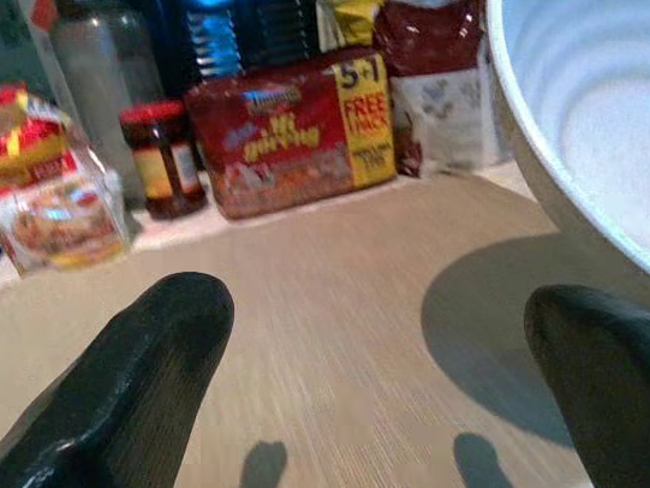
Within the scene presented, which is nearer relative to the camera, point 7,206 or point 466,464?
point 466,464

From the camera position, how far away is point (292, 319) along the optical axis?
287mm

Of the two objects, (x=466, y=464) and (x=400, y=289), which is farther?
(x=400, y=289)

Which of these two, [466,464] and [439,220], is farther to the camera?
[439,220]

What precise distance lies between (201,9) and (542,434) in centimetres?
55.9

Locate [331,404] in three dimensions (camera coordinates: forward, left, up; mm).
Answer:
(217, -3, -71)

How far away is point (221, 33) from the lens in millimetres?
583

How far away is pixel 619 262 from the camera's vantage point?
4.30 inches

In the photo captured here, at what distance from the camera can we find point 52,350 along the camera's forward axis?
0.982 ft

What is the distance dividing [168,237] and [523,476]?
35.8cm

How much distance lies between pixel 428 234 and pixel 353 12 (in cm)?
29.2

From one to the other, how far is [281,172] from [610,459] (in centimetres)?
39.9

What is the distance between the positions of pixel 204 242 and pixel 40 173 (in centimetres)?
14.0

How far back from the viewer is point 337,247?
36.9cm

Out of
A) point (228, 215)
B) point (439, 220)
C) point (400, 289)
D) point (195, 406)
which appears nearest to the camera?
point (195, 406)

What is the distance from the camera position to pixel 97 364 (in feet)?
0.221

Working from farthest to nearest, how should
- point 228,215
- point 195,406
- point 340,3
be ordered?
1. point 340,3
2. point 228,215
3. point 195,406

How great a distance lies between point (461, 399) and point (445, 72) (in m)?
0.329

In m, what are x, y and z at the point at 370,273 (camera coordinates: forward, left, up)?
(0.323, -0.030, -0.020)

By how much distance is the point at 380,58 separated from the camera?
449mm

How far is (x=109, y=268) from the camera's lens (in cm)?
40.2

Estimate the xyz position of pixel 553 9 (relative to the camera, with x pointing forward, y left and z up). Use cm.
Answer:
(17.9, -8.4, 8.6)

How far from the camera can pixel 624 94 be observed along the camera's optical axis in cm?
19.2
